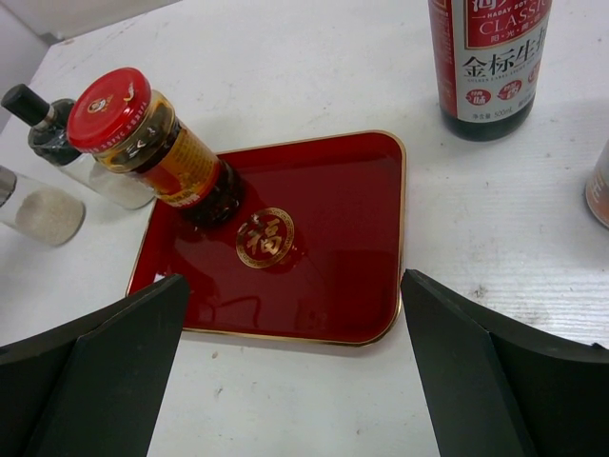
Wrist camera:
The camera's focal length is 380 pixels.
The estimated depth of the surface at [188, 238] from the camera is 35.3 centimetres.
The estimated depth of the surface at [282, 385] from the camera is 26.6 centimetres.
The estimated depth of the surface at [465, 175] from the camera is 27.7 centimetres.
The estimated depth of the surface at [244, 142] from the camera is 38.1 centimetres.
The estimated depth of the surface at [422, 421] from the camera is 22.5 centimetres.
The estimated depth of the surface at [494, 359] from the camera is 7.7 centimetres.
